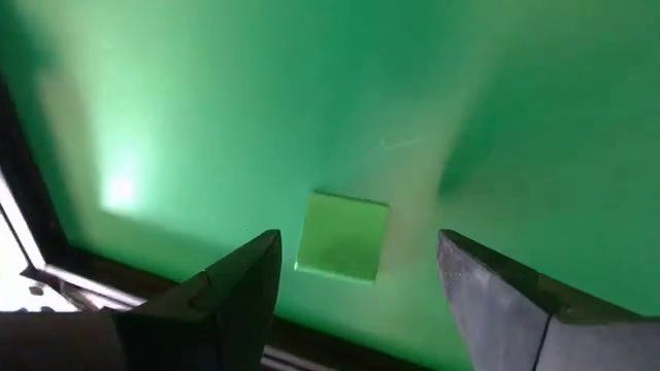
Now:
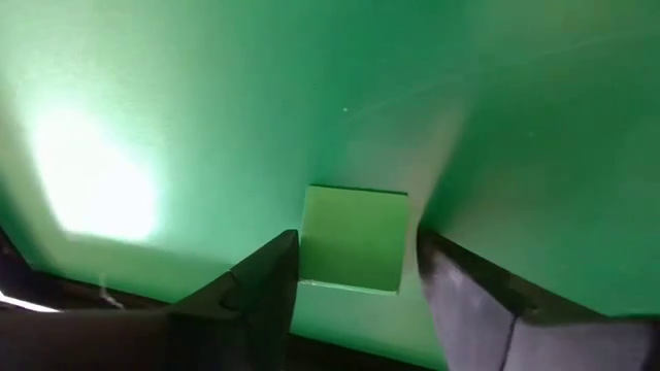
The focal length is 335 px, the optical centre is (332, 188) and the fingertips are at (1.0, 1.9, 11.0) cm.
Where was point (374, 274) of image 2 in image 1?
[356, 266]
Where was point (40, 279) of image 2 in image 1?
[74, 252]
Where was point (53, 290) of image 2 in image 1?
[84, 262]
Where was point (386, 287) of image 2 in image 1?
[364, 276]
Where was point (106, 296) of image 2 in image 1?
[125, 272]
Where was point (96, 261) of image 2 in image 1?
[125, 240]
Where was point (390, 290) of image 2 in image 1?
[368, 279]
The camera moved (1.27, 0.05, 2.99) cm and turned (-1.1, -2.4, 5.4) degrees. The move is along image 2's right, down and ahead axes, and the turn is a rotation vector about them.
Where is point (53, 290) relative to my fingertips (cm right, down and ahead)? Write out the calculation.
Match in image 1: (84, 262)
Lens distortion: small
Corrected for the turn = (84, 262) rotated by (1.1, 2.4, -5.4) degrees = (114, 275)
Parallax in x = 114 - 53 = 61 px
Pixels from centre = 114 - 332 = -218 px
Depth = (focal length · move right - pixels from centre · move ahead) / parallax = (335 · 1.27 - (-218) · 2.99) / 61 = (425.45 - (-651.82)) / 61 = 1077.27 / 61 = 17.7 cm
Right of the camera ≈ -15.0 cm
Down from the camera ≈ 5.4 cm
From the fingertips = (right, down, depth) - fingertips = (-15.0, 5.4, 17.7) - (1.0, 1.9, 11.0) = (-16.0, 3.5, 6.7) cm
Between the fingers? no
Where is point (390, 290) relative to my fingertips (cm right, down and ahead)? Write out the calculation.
Match in image 1: (368, 279)
Lens distortion: small
Corrected for the turn = (368, 279) rotated by (1.1, 2.4, -5.4) degrees = (390, 268)
Parallax in y = 268 - 290 = -22 px
Pixels from centre = 268 - 188 = 80 px
Depth = (focal length · move down - pixels from centre · move ahead) / parallax = (335 · 0.05 - 80 · 2.99) / (-22) = (16.75 - 239.2) / (-22) = -222.45 / (-22) = 10.1 cm
Right of the camera = (x - centre x) · depth / focal length = (390 - 332) · 10.1 / 335 = 1.7 cm
Down from the camera = (y - centre y) · depth / focal length = (290 - 188) · 10.1 / 335 = 3.1 cm
From the fingertips = (right, down, depth) - fingertips = (1.7, 3.1, 10.1) - (1.0, 1.9, 11.0) = (0.7, 1.2, -0.9) cm
Between the fingers? yes
